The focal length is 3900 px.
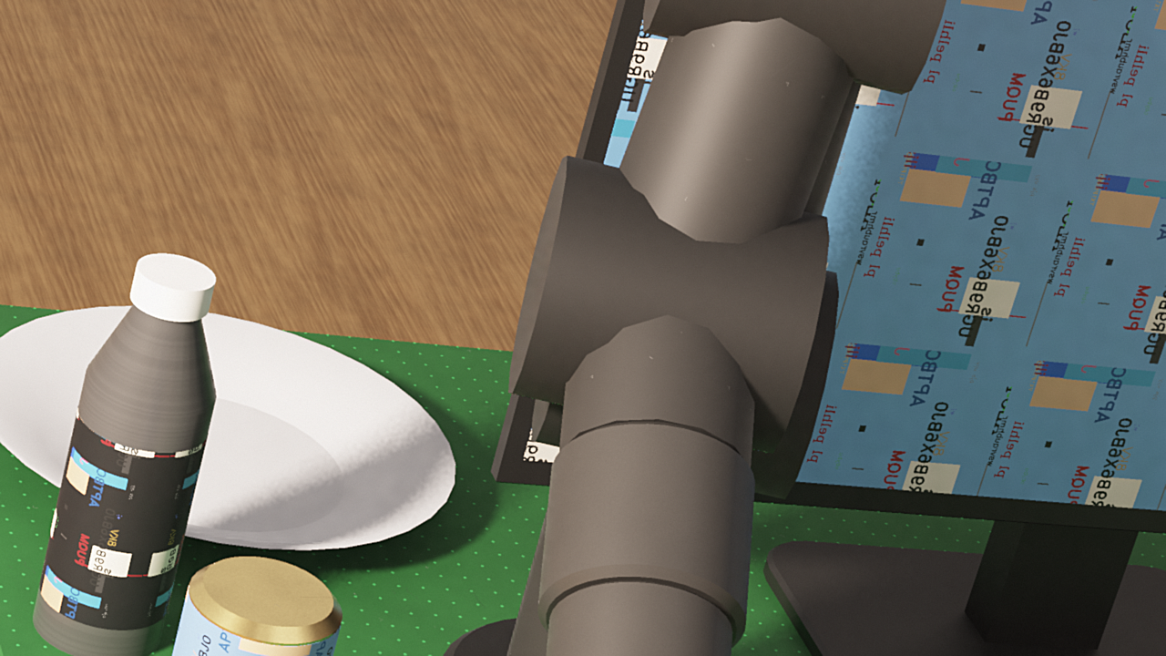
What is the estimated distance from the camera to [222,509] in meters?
1.64

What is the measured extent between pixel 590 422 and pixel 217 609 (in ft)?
0.47

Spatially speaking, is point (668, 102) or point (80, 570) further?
point (80, 570)

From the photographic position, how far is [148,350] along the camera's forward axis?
1.46 meters

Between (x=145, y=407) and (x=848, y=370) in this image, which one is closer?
(x=145, y=407)

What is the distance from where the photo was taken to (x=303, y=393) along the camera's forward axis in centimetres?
173.4

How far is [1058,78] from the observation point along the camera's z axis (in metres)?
1.54

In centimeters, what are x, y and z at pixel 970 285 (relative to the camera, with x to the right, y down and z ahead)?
(15.7, -1.7, 158.0)

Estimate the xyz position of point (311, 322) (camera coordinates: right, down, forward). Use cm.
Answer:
(-24.4, -0.5, 349.6)

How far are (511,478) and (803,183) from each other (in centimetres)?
24.6

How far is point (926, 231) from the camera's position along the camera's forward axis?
61.47 inches

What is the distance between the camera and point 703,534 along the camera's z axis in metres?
1.30

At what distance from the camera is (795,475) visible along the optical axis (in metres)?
1.43

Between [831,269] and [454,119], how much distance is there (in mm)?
2465

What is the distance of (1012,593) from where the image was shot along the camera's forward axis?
167.5cm

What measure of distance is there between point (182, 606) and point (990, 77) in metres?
0.39

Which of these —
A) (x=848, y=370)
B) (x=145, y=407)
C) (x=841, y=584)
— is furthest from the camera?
(x=841, y=584)

